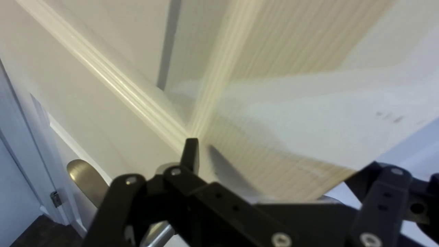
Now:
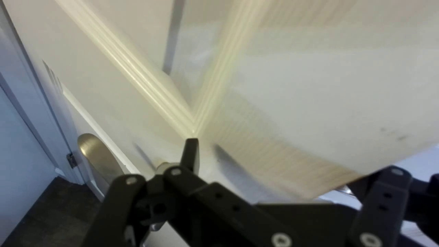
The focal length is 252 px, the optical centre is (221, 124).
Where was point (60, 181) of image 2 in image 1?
[44, 221]
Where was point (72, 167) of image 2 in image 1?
[56, 206]
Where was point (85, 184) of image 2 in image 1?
[70, 224]
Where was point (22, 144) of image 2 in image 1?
[6, 180]
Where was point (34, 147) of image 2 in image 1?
[19, 182]
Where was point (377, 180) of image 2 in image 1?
on the gripper
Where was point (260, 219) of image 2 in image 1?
on the gripper
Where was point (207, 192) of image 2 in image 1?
on the gripper
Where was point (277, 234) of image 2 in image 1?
on the gripper
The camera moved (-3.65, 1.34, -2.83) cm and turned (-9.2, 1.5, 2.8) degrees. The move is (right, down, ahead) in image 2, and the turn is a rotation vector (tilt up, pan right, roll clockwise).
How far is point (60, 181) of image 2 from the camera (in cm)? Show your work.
In image 1: (44, 221)
Lens distortion: small
Corrected for the turn = (44, 221) rotated by (9.2, -1.5, -2.8) degrees = (47, 186)
Disparity in x = 47 − 60 = -13 px
Pixels from centre = 47 − 221 = -174 px
Depth = (focal length × move right − pixels from centre × move ahead) ÷ disparity = (252 × (-3.65) − (-174) × (-2.83)) ÷ (-13) = (-919.8 − 492.42) ÷ (-13) = -1412.22 ÷ (-13) = 108.6 cm
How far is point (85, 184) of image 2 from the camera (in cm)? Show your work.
In image 1: (70, 224)
Lens distortion: small
Corrected for the turn = (70, 224) rotated by (9.2, -1.5, -2.8) degrees = (73, 188)
Disparity in x = 73 − 85 = -12 px
Pixels from centre = 73 − 221 = -148 px
Depth = (focal length × move right − pixels from centre × move ahead) ÷ disparity = (252 × (-3.65) − (-148) × (-2.83)) ÷ (-12) = (-919.8 − 418.84) ÷ (-12) = -1338.64 ÷ (-12) = 111.6 cm
